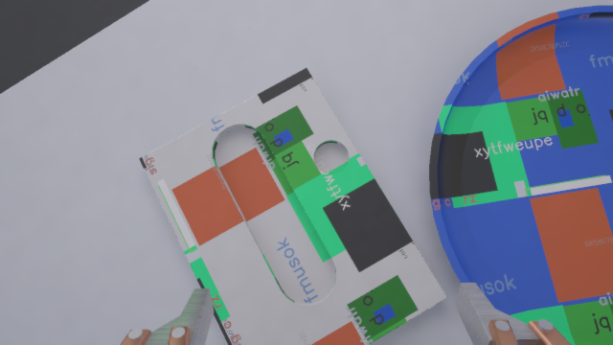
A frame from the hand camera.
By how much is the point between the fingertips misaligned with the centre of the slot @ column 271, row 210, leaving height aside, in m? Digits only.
0.053
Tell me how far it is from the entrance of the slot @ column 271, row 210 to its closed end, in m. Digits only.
0.007
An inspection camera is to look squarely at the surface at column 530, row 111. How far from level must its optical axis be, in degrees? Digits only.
90
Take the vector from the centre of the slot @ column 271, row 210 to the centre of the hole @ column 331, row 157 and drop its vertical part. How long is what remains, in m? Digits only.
0.046
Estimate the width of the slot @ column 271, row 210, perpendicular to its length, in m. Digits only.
0.033
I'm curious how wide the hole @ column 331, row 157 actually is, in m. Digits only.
0.020
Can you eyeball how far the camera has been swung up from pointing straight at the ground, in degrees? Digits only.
12
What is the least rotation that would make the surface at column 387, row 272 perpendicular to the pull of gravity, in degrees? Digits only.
0
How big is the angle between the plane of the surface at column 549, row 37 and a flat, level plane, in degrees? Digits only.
28
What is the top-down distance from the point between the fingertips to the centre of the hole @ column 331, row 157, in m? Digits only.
0.072
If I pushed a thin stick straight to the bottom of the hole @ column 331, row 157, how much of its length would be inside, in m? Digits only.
0.005
